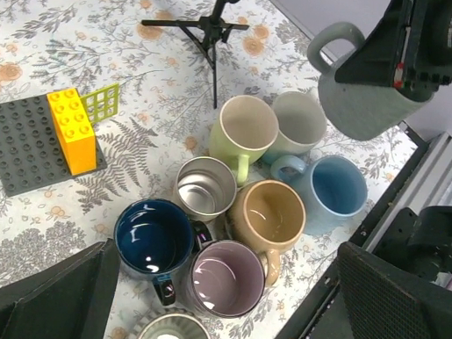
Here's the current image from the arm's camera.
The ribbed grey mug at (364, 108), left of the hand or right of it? right
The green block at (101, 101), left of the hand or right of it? left
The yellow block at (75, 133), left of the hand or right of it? left
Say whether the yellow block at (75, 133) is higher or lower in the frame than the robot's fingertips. The yellow block at (75, 133) is higher in the frame.
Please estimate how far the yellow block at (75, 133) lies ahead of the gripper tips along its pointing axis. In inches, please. Roughly 9.3 inches ahead of the tips.
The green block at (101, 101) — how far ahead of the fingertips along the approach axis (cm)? Something like 32.2 centimeters.
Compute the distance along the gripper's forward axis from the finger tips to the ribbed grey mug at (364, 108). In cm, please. Approximately 24.8 centimeters.
